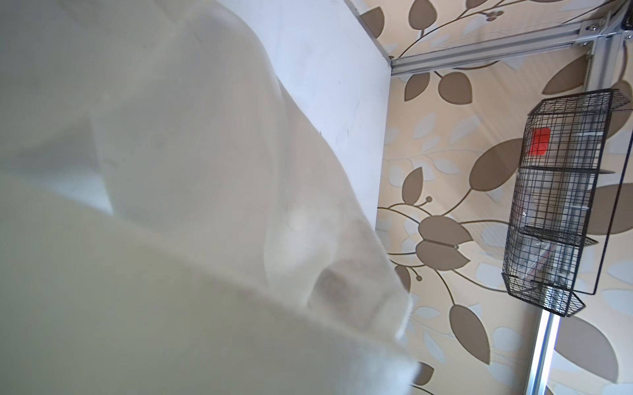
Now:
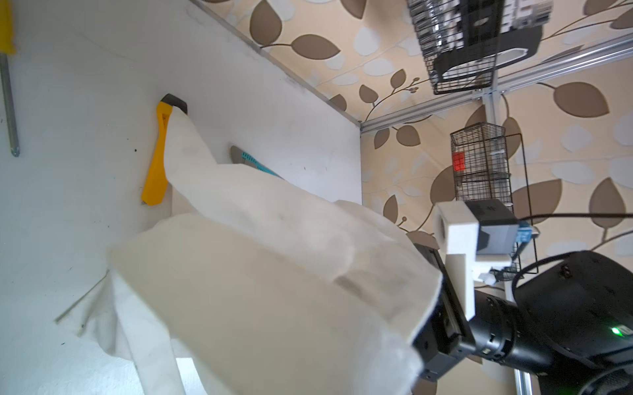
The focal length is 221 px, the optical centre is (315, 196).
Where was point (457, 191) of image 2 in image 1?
[517, 178]
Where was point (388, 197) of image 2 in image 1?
[412, 169]
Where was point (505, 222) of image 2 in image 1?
moved
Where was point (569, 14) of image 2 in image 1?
out of view
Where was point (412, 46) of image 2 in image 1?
out of view
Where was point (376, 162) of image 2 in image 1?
[405, 119]
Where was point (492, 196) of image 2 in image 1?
[561, 193]
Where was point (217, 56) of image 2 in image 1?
out of view
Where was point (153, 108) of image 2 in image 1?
out of view
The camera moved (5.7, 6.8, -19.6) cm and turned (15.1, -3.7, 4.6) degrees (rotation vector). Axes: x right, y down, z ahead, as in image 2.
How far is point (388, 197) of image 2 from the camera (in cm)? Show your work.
Match in image 1: (412, 169)
Lens distortion: small
Without the rotation = (412, 169) rotated by (-15.1, 3.7, -4.6) degrees = (429, 219)
Shift in x = 429 - 388 = 41 px
Pixels from centre = 429 - 315 = 114 px
Depth = (focal length · move right - pixels from centre · move ahead) / shift = (221 · 5.7 - 114 · (-19.6)) / 41 = (1259.7 - (-2234.4)) / 41 = 3494.1 / 41 = 85.2 cm
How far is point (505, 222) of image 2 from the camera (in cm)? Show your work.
Match in image 1: it moved, so can't triangulate
Depth by eye ≈ 17.4 cm
